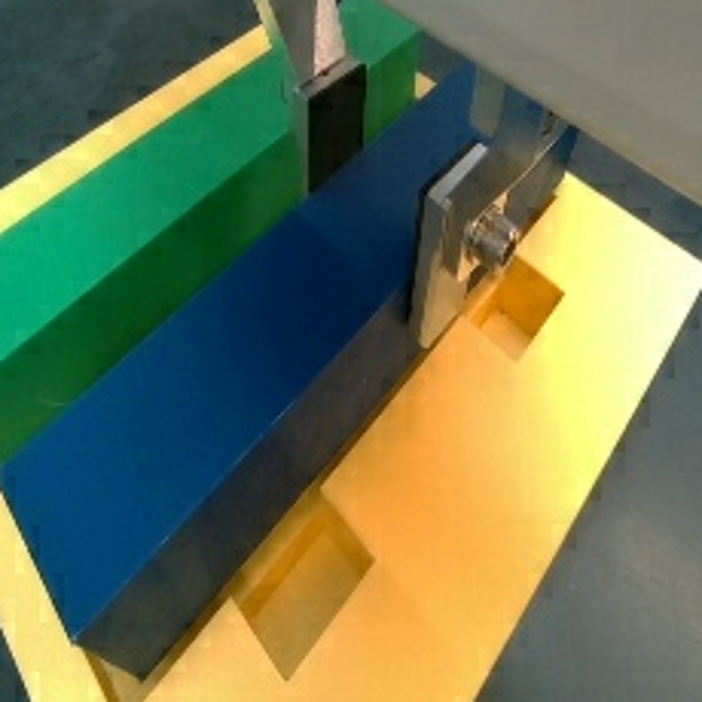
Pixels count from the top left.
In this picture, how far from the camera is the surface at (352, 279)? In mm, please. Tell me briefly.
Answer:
The surface at (352, 279) is at a depth of 122 mm.
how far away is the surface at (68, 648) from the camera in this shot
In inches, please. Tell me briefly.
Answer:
The camera is separated from the surface at (68, 648) by 4.8 in.
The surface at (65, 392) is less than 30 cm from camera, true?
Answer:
yes
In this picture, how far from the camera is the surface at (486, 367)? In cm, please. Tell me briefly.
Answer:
From the viewpoint of this photo, the surface at (486, 367) is 16.0 cm away.
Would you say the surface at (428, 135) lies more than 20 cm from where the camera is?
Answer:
no
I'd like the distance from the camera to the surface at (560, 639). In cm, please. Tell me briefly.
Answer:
The surface at (560, 639) is at a depth of 17.1 cm.
